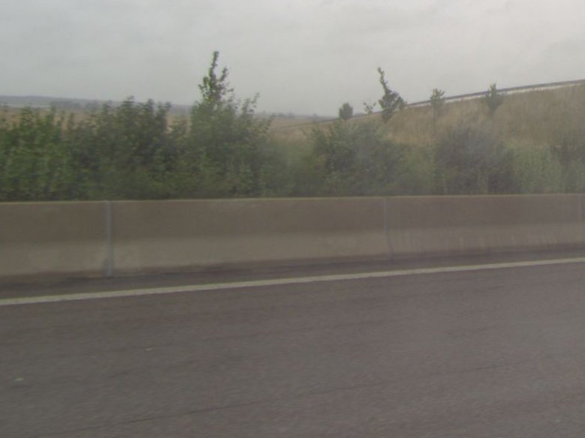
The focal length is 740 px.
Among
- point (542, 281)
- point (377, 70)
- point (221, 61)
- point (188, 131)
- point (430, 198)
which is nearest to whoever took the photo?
point (542, 281)

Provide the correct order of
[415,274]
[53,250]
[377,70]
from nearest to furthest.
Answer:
[415,274], [53,250], [377,70]

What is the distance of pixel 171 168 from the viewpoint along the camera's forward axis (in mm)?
9838

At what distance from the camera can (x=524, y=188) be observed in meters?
11.7

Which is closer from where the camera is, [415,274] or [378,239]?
[415,274]

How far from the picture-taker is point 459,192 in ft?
35.5

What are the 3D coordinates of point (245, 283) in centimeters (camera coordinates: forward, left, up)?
(990, 54, -77)

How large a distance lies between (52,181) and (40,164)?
0.24 meters

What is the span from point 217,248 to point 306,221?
3.93 ft

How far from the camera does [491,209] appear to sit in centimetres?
1106

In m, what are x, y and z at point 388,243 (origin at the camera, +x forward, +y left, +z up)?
(10.29, -1.33, -0.33)

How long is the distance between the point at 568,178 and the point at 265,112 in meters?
5.27

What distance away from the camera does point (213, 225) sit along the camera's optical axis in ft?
32.0

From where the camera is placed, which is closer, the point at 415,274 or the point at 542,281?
the point at 542,281

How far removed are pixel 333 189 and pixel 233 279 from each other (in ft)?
7.81

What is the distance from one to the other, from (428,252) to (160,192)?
12.1 ft

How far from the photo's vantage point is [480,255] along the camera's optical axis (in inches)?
416

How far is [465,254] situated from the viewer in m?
10.7

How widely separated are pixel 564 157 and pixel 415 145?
2640mm

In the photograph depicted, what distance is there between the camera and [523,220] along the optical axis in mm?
11102

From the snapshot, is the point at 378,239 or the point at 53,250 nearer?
the point at 53,250

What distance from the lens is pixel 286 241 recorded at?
992 cm

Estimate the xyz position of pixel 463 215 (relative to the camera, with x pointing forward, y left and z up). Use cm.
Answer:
(1079, -252, 2)
